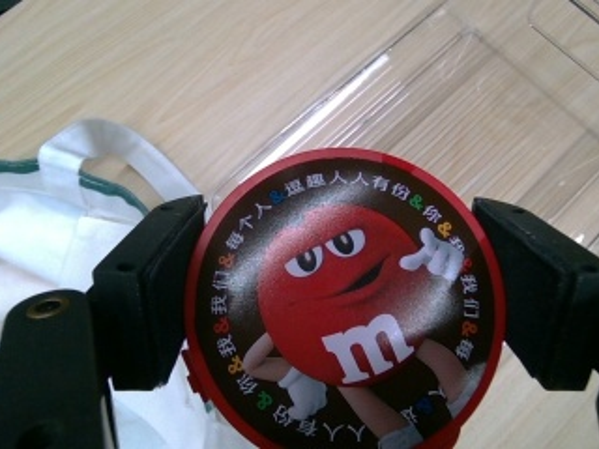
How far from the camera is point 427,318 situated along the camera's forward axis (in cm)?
7.0

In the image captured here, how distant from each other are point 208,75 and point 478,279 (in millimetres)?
301

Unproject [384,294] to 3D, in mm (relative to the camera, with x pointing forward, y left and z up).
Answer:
(71, -15, -12)

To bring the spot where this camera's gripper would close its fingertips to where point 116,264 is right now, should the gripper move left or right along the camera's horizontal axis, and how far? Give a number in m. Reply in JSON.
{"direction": "left", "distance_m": 0.044}

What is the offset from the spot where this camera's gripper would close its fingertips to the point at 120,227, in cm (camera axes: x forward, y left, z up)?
(13.5, 12.0, 0.0)

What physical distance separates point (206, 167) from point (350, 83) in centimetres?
12.9

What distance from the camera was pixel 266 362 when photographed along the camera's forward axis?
0.070 meters

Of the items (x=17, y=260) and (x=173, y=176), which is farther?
(x=173, y=176)

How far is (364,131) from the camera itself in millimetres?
307

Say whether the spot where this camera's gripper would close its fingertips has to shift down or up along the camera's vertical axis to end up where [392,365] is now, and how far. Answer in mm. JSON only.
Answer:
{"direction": "down", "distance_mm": 22}

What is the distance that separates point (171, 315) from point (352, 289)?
0.033 m

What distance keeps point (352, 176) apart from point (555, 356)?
4.8cm

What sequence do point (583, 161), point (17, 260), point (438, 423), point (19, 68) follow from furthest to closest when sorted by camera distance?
point (19, 68), point (583, 161), point (17, 260), point (438, 423)

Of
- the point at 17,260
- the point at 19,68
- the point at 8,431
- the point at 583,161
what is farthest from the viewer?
the point at 19,68

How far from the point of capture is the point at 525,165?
0.296 meters

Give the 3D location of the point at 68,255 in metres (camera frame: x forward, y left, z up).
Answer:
(0.246, 0.138, -0.018)

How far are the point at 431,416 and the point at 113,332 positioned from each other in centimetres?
5.5

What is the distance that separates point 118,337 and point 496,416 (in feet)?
0.884

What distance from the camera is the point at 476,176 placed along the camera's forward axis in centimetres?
29.5

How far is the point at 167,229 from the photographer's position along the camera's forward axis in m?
0.081

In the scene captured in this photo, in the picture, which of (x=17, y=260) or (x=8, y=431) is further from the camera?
(x=17, y=260)

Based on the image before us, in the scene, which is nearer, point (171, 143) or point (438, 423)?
point (438, 423)

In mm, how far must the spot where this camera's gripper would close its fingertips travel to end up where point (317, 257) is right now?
40

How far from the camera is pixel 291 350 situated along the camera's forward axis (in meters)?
0.070

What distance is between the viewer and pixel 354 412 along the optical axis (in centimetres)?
6.8

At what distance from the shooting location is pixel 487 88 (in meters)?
0.311

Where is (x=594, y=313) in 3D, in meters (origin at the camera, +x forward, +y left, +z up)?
(0.067, -0.050, -0.015)
